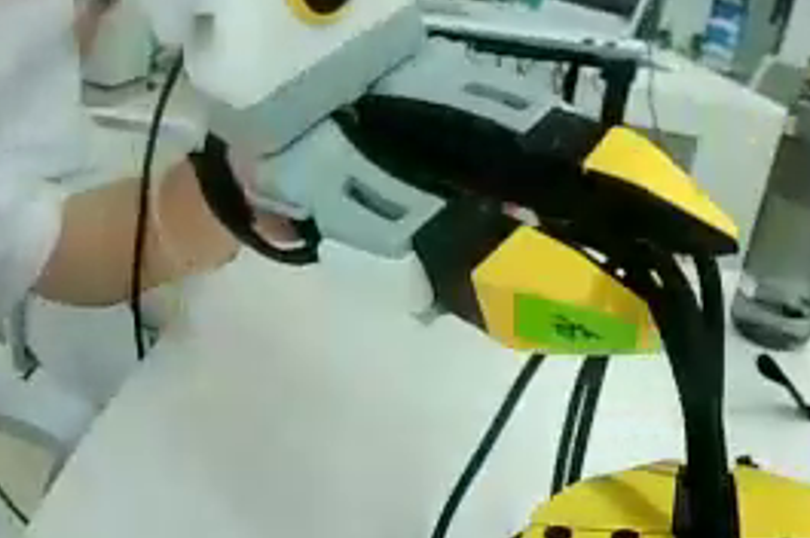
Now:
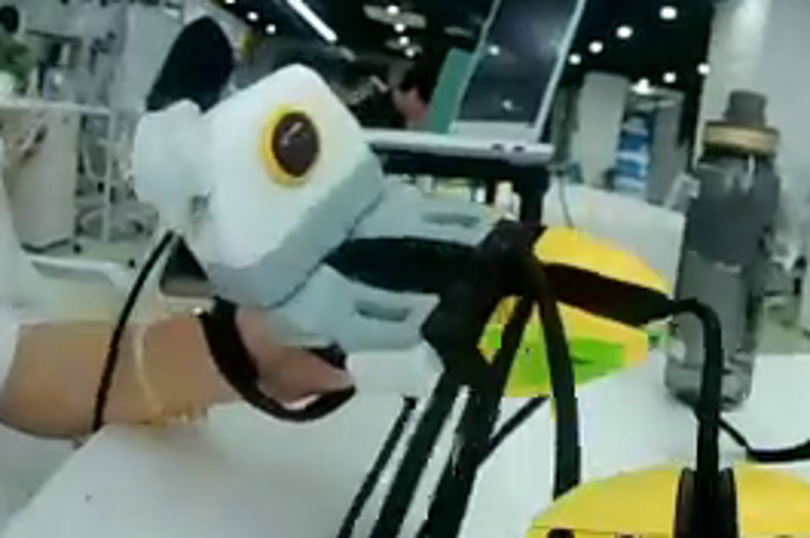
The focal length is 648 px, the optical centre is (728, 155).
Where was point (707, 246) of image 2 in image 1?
[796, 191]
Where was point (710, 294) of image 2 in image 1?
[791, 236]
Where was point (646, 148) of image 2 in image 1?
[739, 18]
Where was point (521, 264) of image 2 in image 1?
moved
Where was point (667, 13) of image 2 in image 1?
out of view
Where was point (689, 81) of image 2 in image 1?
out of view
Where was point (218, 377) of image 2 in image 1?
moved
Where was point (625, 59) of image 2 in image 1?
out of view
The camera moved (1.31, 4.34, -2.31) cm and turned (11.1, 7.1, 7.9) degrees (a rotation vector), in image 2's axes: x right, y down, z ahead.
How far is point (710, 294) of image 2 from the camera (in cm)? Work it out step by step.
Same point in image 1: (791, 236)
Lens distortion: small
With the camera's turn undone = (791, 236) rotated by (-11.1, -7.1, -7.9) degrees = (731, 363)
Disparity in y = 363 − 294 = 69 px
Pixels from centre = 363 − 155 = 208 px
Depth = (focal length × move down − pixels from centre × move ahead) ÷ disparity = (648 × 4.34 − 208 × (-2.31)) ÷ 69 = (2812.32 − (-480.48)) ÷ 69 = 3292.8 ÷ 69 = 47.7 cm
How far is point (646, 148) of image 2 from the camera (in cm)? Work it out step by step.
Same point in image 1: (739, 18)
Lens distortion: small
With the camera's turn undone = (739, 18) rotated by (-11.1, -7.1, -7.9) degrees = (649, 150)
Disparity in x = 649 − 646 = 3 px, too small to triangulate
Depth by eye ≈ 568.3 cm
